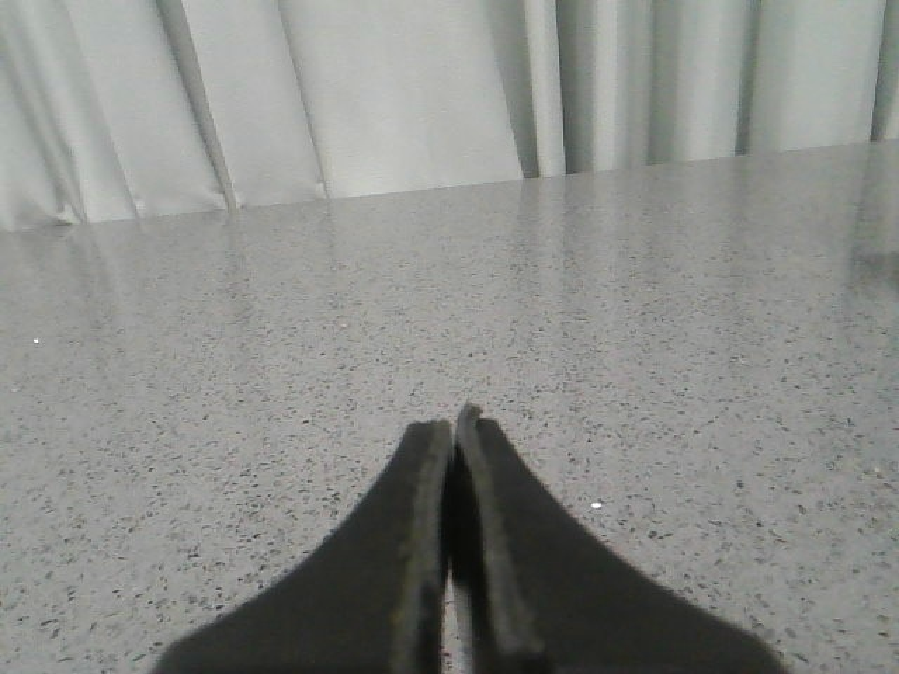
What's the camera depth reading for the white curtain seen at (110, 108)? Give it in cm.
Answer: roughly 62.4 centimeters
